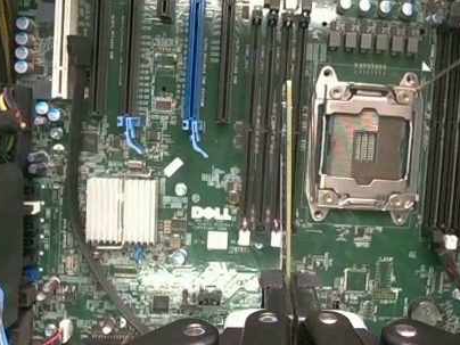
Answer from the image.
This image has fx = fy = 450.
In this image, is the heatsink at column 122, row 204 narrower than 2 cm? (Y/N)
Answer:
N
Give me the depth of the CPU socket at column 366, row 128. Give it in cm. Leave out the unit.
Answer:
30.0
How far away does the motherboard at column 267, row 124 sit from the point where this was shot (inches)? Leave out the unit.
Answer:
11.7
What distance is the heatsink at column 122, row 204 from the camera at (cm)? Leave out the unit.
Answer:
29.1
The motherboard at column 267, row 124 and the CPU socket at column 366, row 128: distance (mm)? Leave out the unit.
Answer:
66
